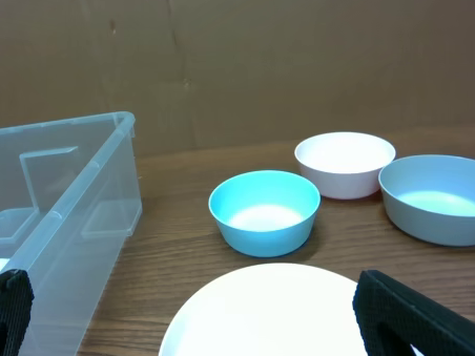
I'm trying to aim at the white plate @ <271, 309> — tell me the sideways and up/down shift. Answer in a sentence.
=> Along its own axes, the gripper should go toward the white plate @ <271, 309> by 7.0 centimeters right and 15.9 centimeters down.
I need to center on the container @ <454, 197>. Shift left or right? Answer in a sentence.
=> In this image, the container @ <454, 197> sits on the gripper's right.
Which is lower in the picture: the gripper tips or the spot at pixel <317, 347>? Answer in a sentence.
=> The spot at pixel <317, 347> is lower in the picture.
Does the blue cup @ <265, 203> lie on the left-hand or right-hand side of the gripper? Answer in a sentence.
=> From the hand's current position, the blue cup @ <265, 203> is to the right.
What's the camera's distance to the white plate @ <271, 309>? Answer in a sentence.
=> From the lens, the white plate @ <271, 309> is about 28.7 centimeters away.
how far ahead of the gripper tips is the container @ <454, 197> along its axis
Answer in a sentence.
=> To be level with the container @ <454, 197>, the gripper must still advance 26.6 centimeters.
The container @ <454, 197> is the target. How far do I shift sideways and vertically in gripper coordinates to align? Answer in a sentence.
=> The sideways and vertical offset from the gripper's axis to the container @ <454, 197> is 30.2 centimeters right and 12.2 centimeters down.
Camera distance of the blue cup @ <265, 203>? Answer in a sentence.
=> The distance from the camera to the blue cup @ <265, 203> is 42.7 centimeters.
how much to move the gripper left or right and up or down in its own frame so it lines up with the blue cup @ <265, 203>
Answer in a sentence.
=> The sideways and vertical offset from the gripper's axis to the blue cup @ <265, 203> is 9.4 centimeters right and 14.9 centimeters down.
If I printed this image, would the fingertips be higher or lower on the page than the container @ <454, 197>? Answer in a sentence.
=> The fingertips are lower in the image.
